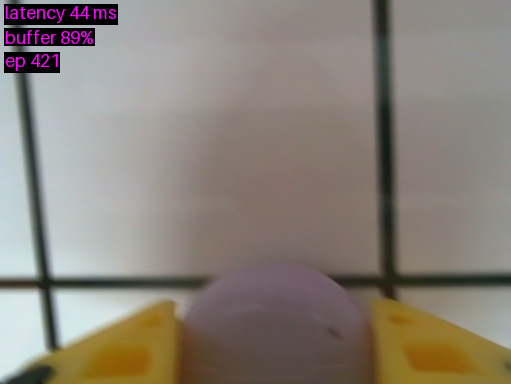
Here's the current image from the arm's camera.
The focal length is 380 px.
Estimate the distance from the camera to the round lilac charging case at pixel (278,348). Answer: 8.4 cm
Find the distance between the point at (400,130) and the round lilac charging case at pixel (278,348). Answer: 6.0 cm
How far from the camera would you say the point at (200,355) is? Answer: 8.6 cm
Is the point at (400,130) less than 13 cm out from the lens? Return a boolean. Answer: True
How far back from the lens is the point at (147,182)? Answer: 10.7 cm
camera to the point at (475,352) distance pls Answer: 6.9 cm
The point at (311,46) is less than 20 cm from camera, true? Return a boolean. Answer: True
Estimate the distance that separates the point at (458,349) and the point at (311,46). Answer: 7.5 cm
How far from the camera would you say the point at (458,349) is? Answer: 7.0 cm
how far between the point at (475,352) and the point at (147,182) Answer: 8.7 cm
